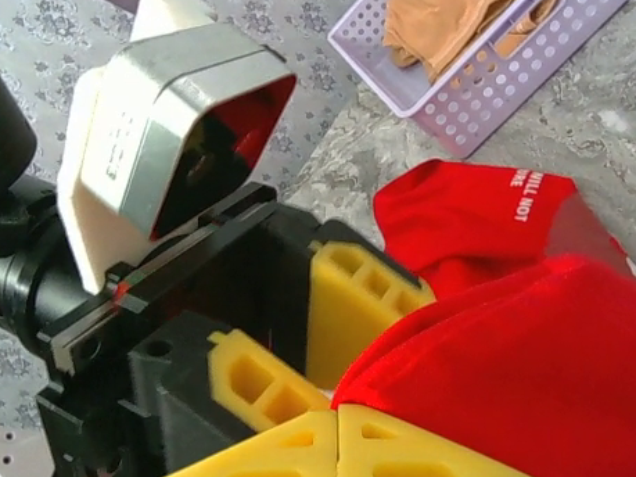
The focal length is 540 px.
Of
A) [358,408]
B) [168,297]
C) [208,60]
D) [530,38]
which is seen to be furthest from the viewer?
[530,38]

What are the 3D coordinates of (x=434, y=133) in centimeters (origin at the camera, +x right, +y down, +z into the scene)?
(10.2, -9.2, 47.3)

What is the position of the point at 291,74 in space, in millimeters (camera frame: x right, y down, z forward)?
(-6, -40, 131)

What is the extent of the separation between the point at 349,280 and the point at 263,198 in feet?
0.17

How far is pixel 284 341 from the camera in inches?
7.48

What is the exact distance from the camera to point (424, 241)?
445mm

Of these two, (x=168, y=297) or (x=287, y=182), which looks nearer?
(x=168, y=297)

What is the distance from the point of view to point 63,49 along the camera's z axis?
669mm

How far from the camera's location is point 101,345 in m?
0.14

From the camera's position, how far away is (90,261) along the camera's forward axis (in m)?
0.15

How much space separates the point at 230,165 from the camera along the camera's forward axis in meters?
0.15

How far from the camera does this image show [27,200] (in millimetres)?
182

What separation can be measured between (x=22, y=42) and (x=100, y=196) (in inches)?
24.96

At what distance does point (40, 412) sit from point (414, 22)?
0.61 m

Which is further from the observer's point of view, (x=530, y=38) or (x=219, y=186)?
(x=530, y=38)

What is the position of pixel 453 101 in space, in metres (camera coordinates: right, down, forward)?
(0.116, -0.117, 0.459)

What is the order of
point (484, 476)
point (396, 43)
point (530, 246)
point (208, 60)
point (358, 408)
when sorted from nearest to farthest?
point (484, 476) < point (358, 408) < point (208, 60) < point (530, 246) < point (396, 43)

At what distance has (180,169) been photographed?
12.8cm

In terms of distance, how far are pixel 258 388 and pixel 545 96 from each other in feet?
1.40

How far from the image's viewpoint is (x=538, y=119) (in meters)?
0.45

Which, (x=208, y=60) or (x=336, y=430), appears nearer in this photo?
(x=336, y=430)

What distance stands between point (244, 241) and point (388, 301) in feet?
0.16

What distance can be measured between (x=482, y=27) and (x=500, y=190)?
23.7 centimetres
